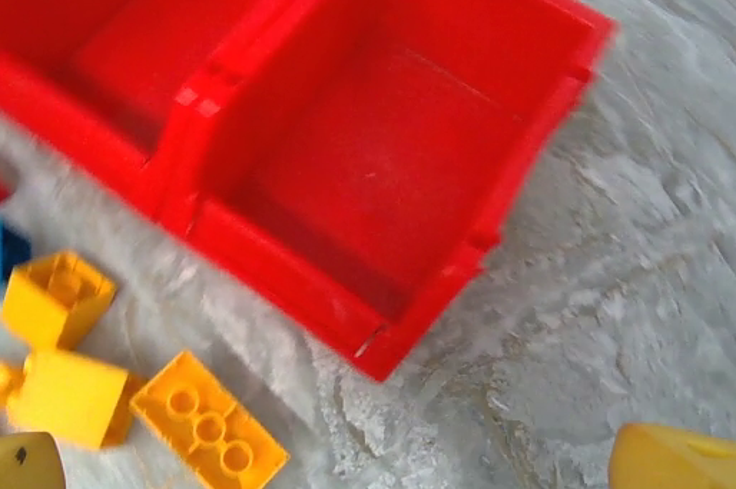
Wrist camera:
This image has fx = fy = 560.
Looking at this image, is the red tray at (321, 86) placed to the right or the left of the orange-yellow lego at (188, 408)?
right
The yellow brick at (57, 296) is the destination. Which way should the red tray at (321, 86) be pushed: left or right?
left
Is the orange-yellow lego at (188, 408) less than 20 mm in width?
nope
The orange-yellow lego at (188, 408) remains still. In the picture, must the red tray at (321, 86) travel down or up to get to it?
down
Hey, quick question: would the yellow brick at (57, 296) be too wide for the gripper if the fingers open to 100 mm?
nope
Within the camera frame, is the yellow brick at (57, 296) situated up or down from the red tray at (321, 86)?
down
